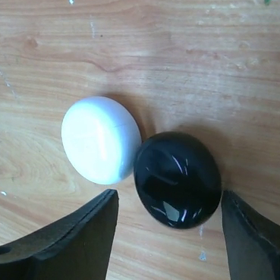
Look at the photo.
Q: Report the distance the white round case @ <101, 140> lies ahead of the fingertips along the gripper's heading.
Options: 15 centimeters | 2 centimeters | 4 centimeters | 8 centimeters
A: 2 centimeters
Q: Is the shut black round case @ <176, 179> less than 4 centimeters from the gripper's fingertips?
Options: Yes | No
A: Yes
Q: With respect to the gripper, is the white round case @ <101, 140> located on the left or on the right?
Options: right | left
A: left
